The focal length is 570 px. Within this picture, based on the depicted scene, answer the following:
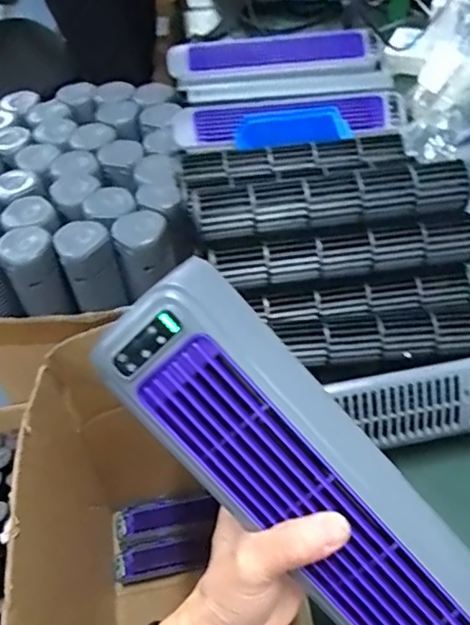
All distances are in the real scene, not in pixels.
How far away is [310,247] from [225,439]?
23.4 cm

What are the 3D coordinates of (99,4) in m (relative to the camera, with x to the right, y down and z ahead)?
(-0.328, -0.740, 1.463)

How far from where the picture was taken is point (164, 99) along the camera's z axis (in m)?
1.064

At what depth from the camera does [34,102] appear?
1.061 m

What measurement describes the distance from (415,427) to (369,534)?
0.557 ft

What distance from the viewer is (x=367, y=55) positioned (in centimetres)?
81.6

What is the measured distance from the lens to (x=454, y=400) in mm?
433

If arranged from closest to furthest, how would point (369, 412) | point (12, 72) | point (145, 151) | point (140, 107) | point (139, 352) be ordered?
point (139, 352), point (369, 412), point (145, 151), point (140, 107), point (12, 72)

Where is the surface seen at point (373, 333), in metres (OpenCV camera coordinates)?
(0.110, 0.017, 0.455)

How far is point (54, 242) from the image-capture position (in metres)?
0.804

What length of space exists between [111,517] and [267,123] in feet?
2.489

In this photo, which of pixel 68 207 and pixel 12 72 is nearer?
pixel 68 207

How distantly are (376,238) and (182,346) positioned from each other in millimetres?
262

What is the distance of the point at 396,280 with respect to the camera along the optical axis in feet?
1.609

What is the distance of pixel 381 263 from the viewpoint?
0.483 meters

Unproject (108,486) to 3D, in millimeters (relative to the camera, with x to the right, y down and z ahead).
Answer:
(-256, 351, 1127)

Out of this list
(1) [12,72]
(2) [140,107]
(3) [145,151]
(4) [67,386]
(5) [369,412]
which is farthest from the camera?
(1) [12,72]

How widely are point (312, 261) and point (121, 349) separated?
0.790 feet

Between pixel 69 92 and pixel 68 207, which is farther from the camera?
pixel 69 92

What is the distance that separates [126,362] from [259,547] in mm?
115

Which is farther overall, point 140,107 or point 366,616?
point 140,107

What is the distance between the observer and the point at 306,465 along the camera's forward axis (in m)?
0.282

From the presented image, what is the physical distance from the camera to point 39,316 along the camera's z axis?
2.829 feet
